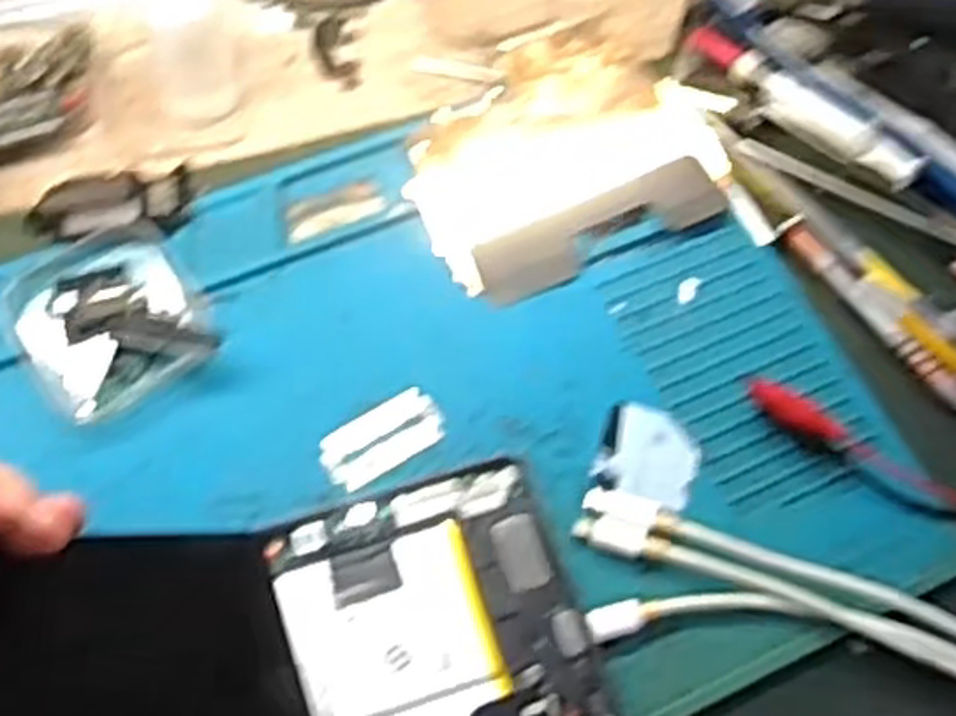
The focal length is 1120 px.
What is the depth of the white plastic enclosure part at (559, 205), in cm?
44.8
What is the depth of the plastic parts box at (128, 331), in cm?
41.5
